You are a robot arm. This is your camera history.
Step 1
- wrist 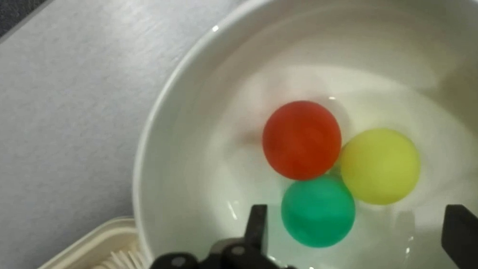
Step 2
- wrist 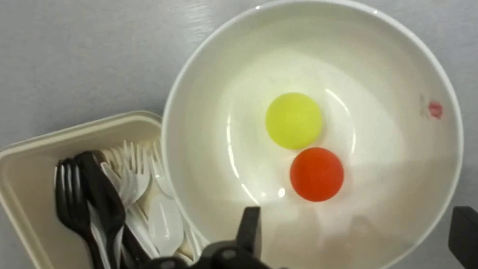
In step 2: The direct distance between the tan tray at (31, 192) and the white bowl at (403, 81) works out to 12 in.
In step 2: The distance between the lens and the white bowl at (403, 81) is 9 in.
